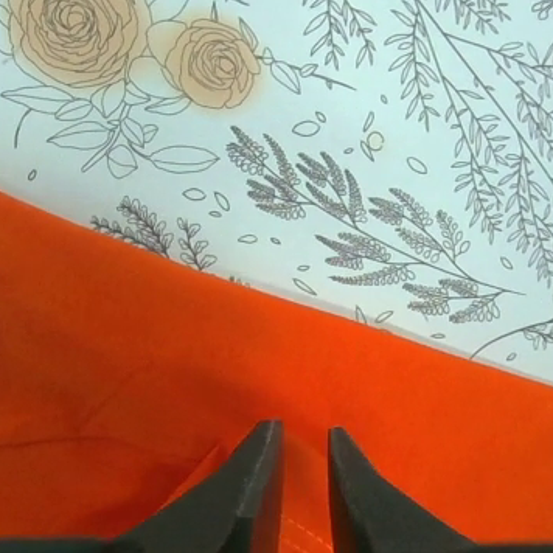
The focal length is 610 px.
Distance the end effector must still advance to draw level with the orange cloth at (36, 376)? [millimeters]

28 millimeters

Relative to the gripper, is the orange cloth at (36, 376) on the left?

Yes

